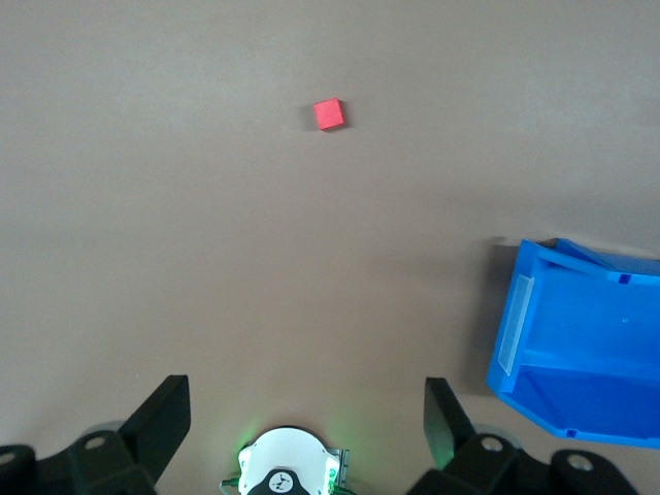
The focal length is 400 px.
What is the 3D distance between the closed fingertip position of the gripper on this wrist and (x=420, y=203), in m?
0.423

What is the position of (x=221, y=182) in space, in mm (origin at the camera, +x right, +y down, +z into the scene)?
(-155, -97, 555)

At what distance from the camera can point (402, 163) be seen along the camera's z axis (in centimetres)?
53.3

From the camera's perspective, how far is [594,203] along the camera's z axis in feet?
1.743

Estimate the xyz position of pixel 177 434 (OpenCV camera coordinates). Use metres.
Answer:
(-0.055, 0.065, 0.141)

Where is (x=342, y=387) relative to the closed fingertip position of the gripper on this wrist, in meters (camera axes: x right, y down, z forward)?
(0.026, 0.152, 0.468)

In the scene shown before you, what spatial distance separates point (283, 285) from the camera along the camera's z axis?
23.26 inches

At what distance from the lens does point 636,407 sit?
53.1 cm

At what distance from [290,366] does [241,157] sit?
32.6cm

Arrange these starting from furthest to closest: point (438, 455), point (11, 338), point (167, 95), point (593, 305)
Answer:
point (11, 338) → point (593, 305) → point (167, 95) → point (438, 455)

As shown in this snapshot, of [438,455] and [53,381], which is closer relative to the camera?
[438,455]

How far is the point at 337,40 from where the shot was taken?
0.498m

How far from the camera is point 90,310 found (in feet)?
2.049

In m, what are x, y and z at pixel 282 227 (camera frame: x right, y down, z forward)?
(-0.072, -0.035, 0.567)

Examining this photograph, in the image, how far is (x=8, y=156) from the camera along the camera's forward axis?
56.5 centimetres

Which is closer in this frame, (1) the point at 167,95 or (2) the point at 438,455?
(2) the point at 438,455

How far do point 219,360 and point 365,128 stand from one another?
0.417m

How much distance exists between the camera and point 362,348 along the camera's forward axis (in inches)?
24.06

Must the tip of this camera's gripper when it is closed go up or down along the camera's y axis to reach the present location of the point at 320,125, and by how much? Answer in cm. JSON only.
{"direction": "up", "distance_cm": 22.6}

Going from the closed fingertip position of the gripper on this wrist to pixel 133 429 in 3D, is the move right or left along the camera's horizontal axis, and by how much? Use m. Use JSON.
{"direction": "left", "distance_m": 0.048}

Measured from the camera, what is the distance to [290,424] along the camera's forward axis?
65.7 centimetres

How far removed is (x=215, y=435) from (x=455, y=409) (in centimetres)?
65.4

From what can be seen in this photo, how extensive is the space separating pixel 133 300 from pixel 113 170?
19.8 centimetres

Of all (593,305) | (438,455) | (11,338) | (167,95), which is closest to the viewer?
(438,455)

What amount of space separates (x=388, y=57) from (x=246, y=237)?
305mm

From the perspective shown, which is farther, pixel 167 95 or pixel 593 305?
pixel 593 305

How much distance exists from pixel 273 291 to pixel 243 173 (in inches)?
6.91
